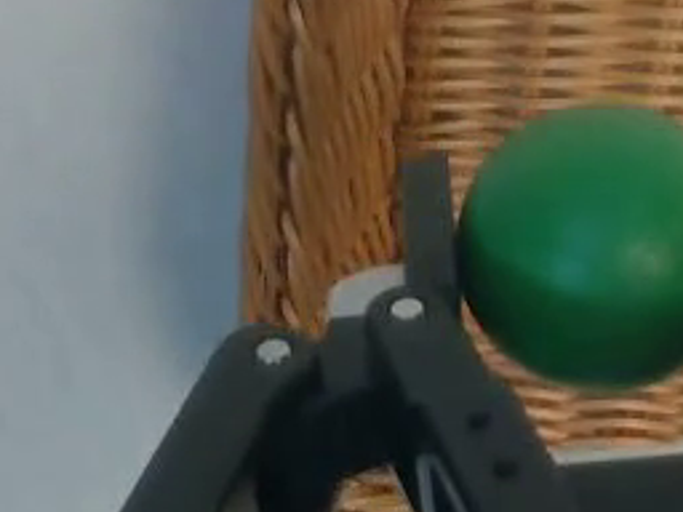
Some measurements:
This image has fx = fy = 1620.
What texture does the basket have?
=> It has a woven texture of interlaced strands.
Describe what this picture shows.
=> A dark robot gripper reaches into a brown wicker basket beside a green ball, with a pale blue-grey surface to the left.
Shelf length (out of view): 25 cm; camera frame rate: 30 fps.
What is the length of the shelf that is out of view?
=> 25 cm
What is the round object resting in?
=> a wicker basket
Compare the point at (246, 9) with the point at (534, 177): which one is closer to the camera?
=> point at (534, 177)
closer one? the green ball at (598, 241) / the point at (662, 489)
=> point at (662, 489)
